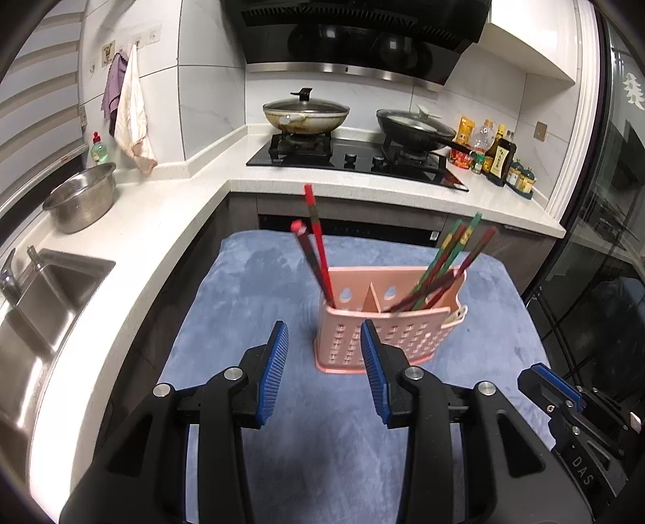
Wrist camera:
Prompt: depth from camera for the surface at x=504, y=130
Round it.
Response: The z-distance from the camera to the surface at x=504, y=130 is 31 inches.

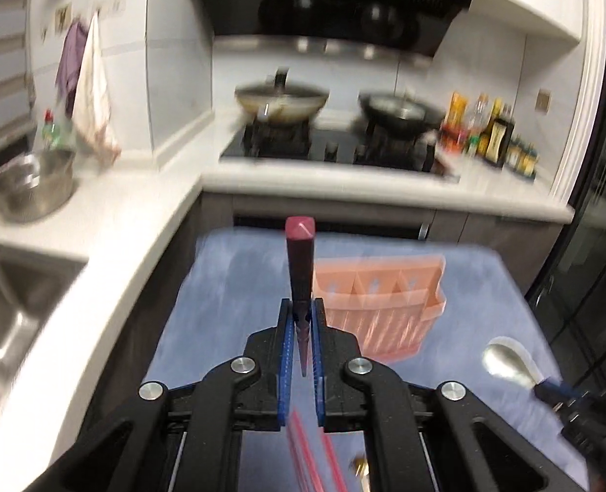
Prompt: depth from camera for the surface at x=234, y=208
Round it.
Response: The z-distance from the camera to the surface at x=234, y=208 is 33 inches.

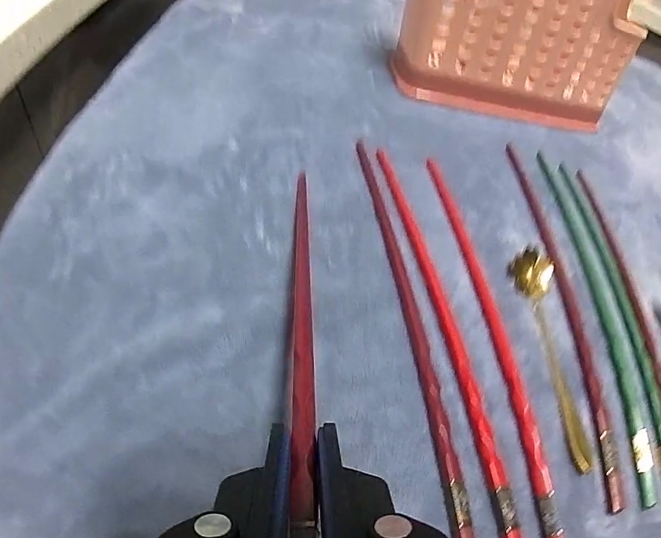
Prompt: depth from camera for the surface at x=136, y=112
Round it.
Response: The z-distance from the camera to the surface at x=136, y=112 is 11 inches.

